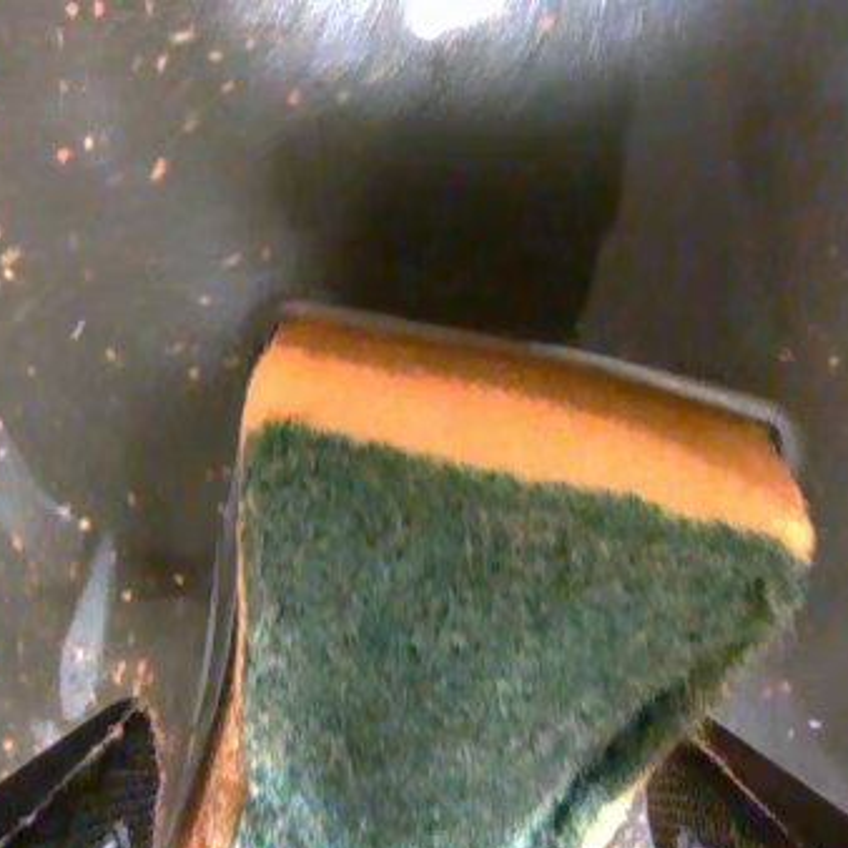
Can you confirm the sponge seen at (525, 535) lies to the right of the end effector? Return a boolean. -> true
